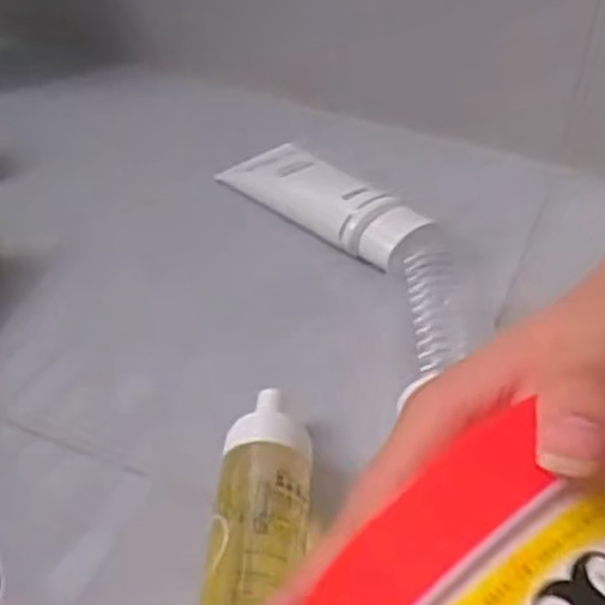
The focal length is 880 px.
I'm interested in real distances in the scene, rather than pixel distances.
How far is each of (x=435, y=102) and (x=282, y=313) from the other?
271 millimetres

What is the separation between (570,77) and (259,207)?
262 mm

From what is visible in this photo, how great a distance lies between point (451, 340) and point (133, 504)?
21.9 cm

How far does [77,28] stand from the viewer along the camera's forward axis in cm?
79.5

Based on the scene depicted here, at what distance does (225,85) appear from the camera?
81.8 cm

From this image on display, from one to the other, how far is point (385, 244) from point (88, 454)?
0.784 feet

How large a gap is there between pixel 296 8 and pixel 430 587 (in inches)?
25.88

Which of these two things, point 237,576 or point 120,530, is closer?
point 237,576

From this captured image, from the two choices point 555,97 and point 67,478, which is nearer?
point 67,478

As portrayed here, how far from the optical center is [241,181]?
2.230 feet

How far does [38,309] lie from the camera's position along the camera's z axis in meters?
0.571

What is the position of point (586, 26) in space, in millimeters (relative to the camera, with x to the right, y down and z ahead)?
(210, -204, 657)

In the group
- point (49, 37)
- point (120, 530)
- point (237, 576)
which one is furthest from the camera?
point (49, 37)

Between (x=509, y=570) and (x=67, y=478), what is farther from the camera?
(x=67, y=478)

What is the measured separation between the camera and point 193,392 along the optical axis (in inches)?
20.42

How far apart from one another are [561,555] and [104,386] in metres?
0.393

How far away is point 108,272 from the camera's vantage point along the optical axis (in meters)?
0.601

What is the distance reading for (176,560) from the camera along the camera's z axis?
442mm

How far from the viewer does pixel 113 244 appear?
24.69 inches

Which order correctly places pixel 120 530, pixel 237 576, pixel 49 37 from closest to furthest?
pixel 237 576, pixel 120 530, pixel 49 37

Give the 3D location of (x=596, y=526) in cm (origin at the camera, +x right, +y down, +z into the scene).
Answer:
(5.4, 4.1, 16.2)

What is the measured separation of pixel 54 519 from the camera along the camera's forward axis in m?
0.454

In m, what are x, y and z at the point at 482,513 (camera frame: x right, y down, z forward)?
(0.033, 0.039, 0.164)
